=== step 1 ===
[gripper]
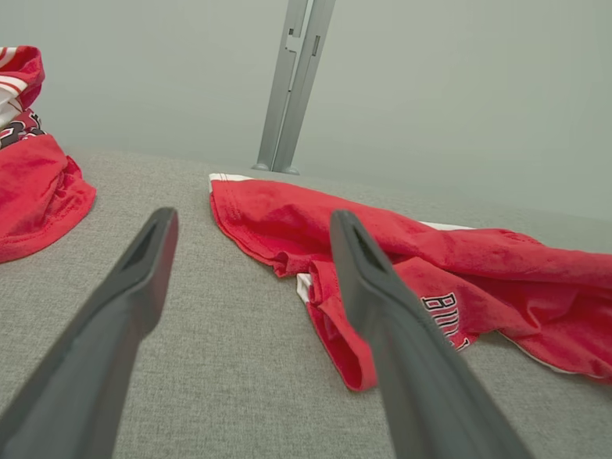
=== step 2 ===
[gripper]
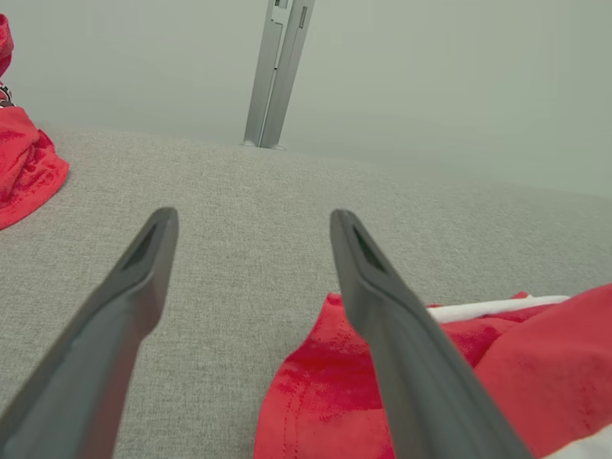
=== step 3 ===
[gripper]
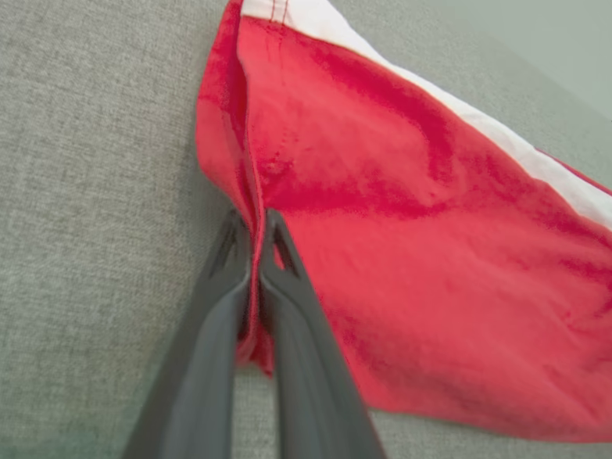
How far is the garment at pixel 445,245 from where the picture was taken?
Estimated at 18.7 centimeters.
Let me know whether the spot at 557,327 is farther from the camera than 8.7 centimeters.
yes
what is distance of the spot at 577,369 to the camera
I'd estimate 21.0 centimeters.
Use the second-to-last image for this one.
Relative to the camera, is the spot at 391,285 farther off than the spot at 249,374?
no
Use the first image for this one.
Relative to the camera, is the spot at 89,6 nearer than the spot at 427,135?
yes
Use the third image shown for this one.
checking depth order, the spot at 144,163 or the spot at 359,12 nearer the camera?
The spot at 144,163, by the look of it.
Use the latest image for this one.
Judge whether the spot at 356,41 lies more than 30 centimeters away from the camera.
no
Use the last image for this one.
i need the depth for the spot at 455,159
Estimated at 19.5 centimeters.
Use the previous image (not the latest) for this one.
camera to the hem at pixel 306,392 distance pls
19.9 centimeters or so.
